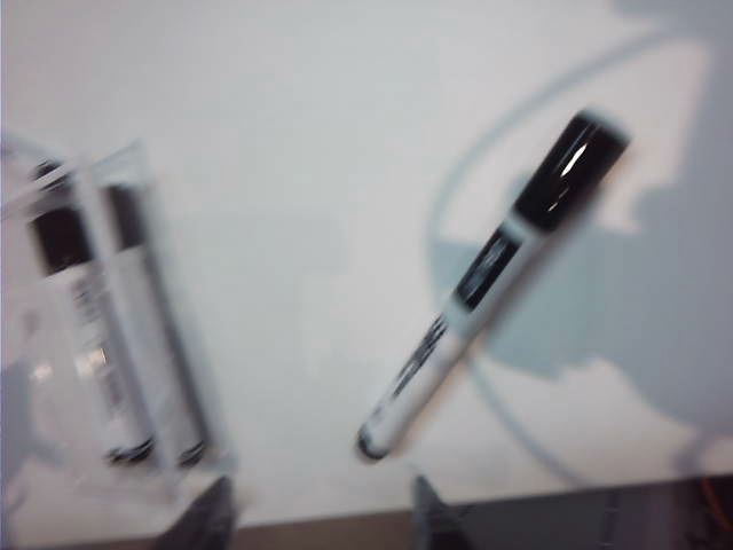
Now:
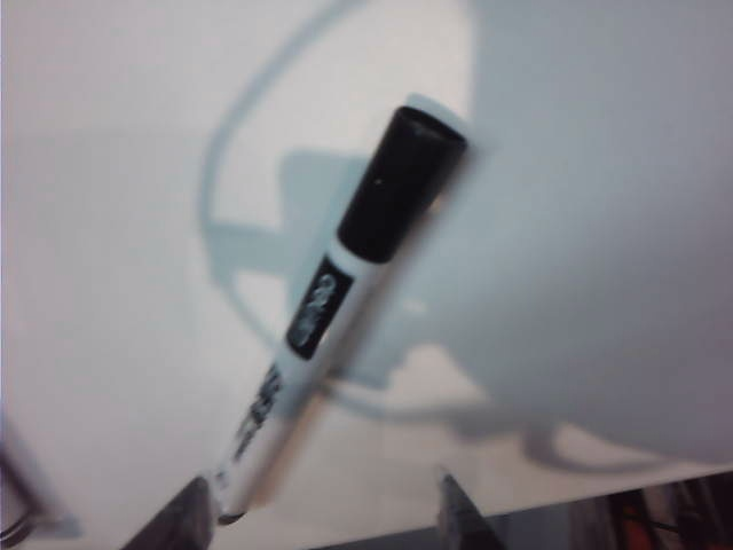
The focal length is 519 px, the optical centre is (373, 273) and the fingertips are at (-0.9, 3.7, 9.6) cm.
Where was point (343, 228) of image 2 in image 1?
[520, 200]
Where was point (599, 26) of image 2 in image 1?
out of view
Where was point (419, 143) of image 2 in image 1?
[593, 137]
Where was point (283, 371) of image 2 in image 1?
[449, 319]
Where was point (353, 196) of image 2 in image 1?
[533, 176]
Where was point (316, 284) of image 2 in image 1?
[489, 248]
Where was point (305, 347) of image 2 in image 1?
[471, 299]
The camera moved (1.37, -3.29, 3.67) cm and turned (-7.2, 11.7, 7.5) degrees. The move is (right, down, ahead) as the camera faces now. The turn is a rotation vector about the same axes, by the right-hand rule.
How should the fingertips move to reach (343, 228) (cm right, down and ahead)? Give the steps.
Same point in image 1: (520, 200)
Lens distortion: small
Without the rotation = (520, 200) rotated by (7.2, -11.7, -7.5) degrees = (398, 124)
Disparity in y = 124 − 228 = -104 px
Pixels from centre = 124 − 273 = -149 px
Depth = (focal length × move down − pixels from centre × move ahead) / disparity = (519 × (-3.29) − (-149) × 3.67) / (-104) = (-1707.51 − (-546.83)) / (-104) = -1160.68 / (-104) = 11.2 cm
Right of the camera = (x − centre x) × depth / focal length = (343 − 373) × 11.2 / 519 = -0.6 cm
Down from the camera = (y − centre y) × depth / focal length = (228 − 273) × 11.2 / 519 = -1.0 cm
From the fingertips = (right, down, depth) − fingertips = (-0.6, -1.0, 11.2) − (-0.9, 3.7, 9.6) = (0.3, -4.7, 1.6) cm
Is that point where the fingertips would close? no
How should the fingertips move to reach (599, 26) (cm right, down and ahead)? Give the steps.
Same point in image 1: out of view, so can't triangulate
Depth by eye ≈ 9.6 cm
Right of the camera = (x − centre x) × depth / focal length = (599 − 373) × 9.6 / 519 = 4.2 cm
Down from the camera = (y − centre y) × depth / focal length = (26 − 273) × 9.6 / 519 = -4.6 cm
From the fingertips = (right, down, depth) − fingertips = (4.2, -4.6, 9.6) − (-0.9, 3.7, 9.6) = (5.1, -8.3, 0.0) cm
Is that point where the fingertips would close? no
